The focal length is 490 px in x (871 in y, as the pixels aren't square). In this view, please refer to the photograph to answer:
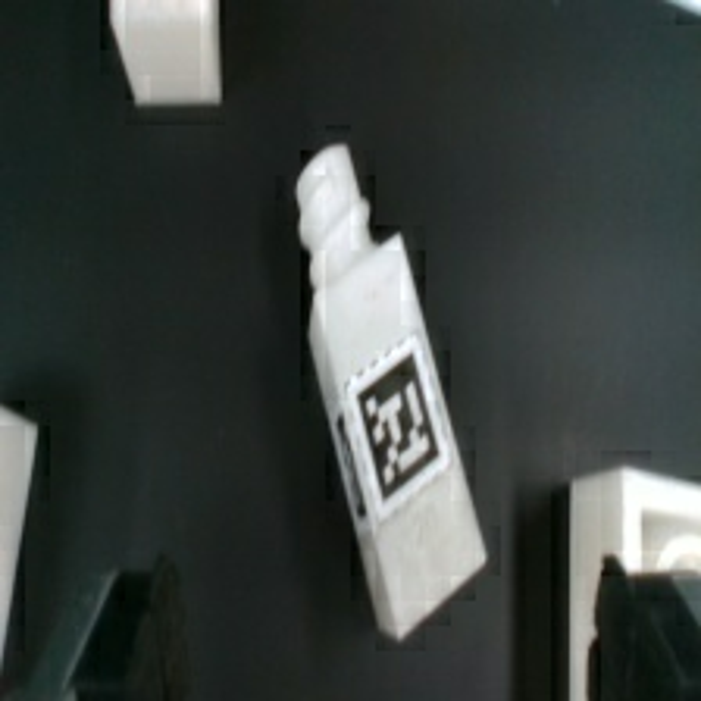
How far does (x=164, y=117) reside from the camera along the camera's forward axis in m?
0.179

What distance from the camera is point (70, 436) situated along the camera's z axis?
0.530 feet

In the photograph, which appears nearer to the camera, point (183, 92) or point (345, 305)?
point (345, 305)

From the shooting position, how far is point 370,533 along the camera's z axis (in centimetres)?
15.0

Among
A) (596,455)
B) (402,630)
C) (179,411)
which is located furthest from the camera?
(596,455)

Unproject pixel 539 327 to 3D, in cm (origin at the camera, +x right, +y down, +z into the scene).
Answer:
(7.1, -0.4, 19.2)

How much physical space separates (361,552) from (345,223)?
62 mm

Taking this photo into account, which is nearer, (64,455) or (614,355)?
(64,455)

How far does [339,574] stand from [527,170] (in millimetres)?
116

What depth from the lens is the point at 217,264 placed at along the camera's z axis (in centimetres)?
17.6

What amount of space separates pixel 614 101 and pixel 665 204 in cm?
3.2

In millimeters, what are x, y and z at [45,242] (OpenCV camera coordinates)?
(-105, -20, 168)

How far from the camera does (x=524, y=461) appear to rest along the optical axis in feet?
0.603

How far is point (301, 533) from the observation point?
168 mm

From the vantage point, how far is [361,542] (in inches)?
6.35

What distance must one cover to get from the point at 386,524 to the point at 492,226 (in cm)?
8.5

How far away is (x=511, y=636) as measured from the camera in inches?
6.85

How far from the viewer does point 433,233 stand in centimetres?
19.0

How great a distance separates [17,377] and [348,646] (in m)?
0.119

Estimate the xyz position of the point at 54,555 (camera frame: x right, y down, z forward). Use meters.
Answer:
(-0.095, 0.037, 0.156)

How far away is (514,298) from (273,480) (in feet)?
0.326

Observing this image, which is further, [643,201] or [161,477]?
[643,201]

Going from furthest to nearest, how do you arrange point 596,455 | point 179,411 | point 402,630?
point 596,455, point 179,411, point 402,630
